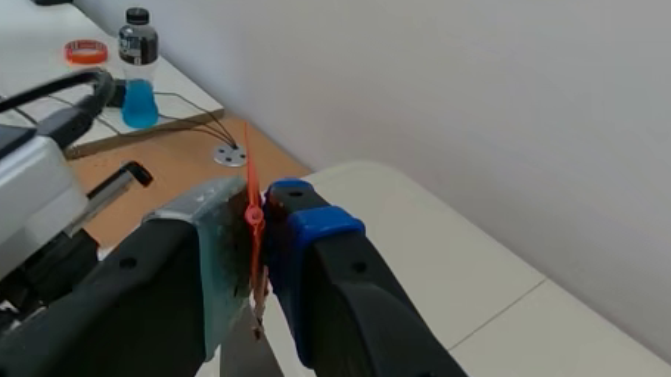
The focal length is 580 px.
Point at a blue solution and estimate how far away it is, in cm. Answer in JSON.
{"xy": [139, 112], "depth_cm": 113.2}
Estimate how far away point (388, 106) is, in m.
0.901
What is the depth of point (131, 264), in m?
0.092
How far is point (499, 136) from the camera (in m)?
0.762
